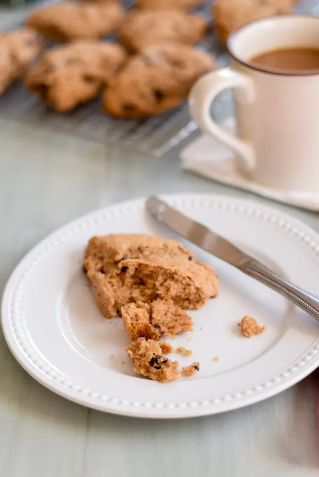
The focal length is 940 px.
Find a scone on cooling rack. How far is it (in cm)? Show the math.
Pixel: (155, 80)
Edge pixels: (104, 109), (207, 53)
Size in pixels = √((207 - 104)² + (109 - 53)²) = 117 px
True size ≈ 9.2 cm
Depth = focal length × true size / size in pixels = 940 × 9.2 / 117 = 73.9 cm
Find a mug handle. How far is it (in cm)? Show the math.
Pixel: (205, 103)
Edge pixels: (210, 73), (248, 171)
Size in pixels = √((248 - 210)² + (171 - 73)²) = 105 px
True size ≈ 7.1 cm
Depth = focal length × true size / size in pixels = 940 × 7.1 / 105 = 63.6 cm
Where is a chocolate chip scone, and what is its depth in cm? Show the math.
Pixel: (146, 273)
Edge pixels: (83, 265), (217, 282)
Size in pixels = √((217 - 83)² + (282 - 265)²) = 135 px
True size ≈ 8.1 cm
Depth = focal length × true size / size in pixels = 940 × 8.1 / 135 = 56.4 cm
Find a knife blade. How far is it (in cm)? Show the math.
Pixel: (196, 233)
Edge pixels: (146, 201), (244, 262)
Size in pixels = √((244 - 146)² + (262 - 201)²) = 115 px
True size ≈ 7.5 cm
Depth = focal length × true size / size in pixels = 940 × 7.5 / 115 = 61.3 cm
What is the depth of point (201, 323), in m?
0.554
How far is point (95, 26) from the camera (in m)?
0.833
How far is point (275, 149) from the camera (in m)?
0.650
